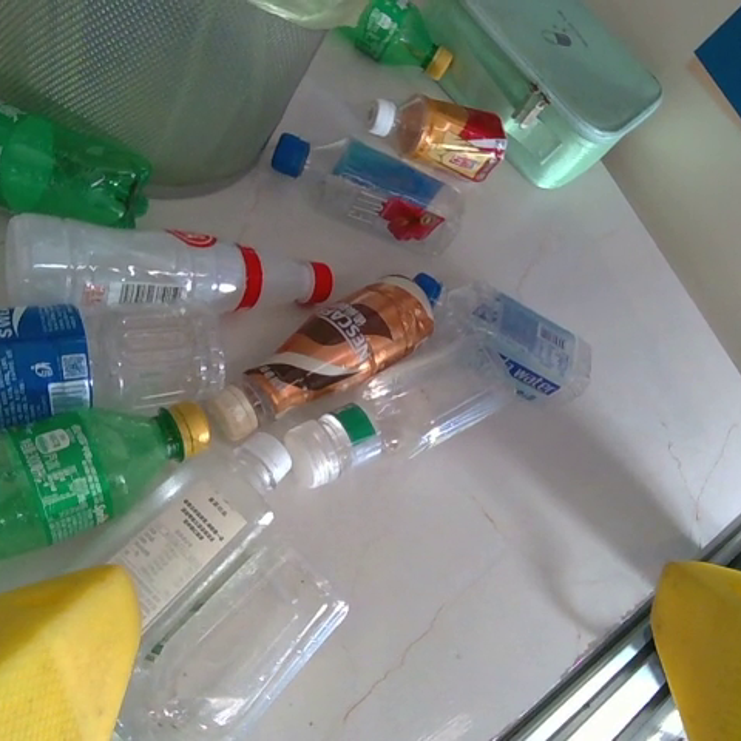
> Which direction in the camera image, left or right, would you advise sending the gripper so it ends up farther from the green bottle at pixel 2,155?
right
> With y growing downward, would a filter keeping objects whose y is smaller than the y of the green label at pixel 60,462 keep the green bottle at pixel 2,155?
yes
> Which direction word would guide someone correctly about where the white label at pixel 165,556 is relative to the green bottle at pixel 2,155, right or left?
right
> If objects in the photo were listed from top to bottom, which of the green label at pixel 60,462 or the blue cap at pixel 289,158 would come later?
the green label
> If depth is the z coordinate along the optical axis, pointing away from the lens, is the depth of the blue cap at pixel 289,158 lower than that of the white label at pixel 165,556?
no
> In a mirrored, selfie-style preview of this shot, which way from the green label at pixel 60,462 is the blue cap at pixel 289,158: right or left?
left
